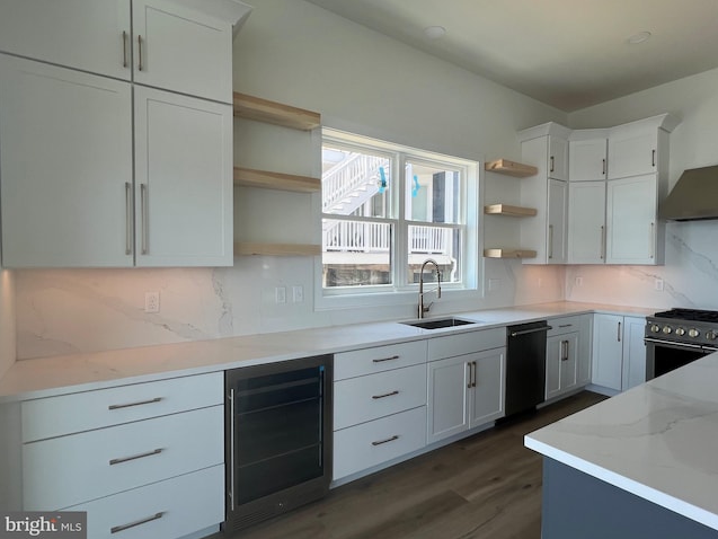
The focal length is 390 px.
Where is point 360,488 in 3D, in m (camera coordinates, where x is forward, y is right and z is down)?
(2.30, 0.01, 1.31)

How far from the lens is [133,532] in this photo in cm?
164

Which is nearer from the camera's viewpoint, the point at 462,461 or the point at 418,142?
the point at 462,461

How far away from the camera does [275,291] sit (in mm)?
2530

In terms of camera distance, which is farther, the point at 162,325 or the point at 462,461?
the point at 462,461

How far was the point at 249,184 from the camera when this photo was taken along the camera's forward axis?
2.32 m

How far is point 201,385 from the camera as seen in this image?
1.77 metres

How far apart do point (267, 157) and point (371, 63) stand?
1176 millimetres

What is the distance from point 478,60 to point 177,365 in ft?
10.9

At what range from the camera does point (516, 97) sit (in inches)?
157

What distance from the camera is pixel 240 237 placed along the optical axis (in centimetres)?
240

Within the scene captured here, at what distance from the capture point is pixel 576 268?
4512 millimetres

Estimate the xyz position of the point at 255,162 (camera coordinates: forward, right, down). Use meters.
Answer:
(2.43, -0.65, -0.67)

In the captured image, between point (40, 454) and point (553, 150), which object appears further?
point (553, 150)

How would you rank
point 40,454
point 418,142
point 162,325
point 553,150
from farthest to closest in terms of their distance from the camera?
point 553,150
point 418,142
point 162,325
point 40,454

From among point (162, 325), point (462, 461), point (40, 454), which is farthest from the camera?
point (462, 461)

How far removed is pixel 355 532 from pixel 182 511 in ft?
2.75

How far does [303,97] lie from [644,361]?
3665 millimetres

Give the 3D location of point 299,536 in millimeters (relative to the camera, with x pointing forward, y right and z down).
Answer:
(1907, -296, 1319)

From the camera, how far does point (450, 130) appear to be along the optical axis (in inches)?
135

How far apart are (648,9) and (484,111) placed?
4.41ft

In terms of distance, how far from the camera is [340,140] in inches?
114

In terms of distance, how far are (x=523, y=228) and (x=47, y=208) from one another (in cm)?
388
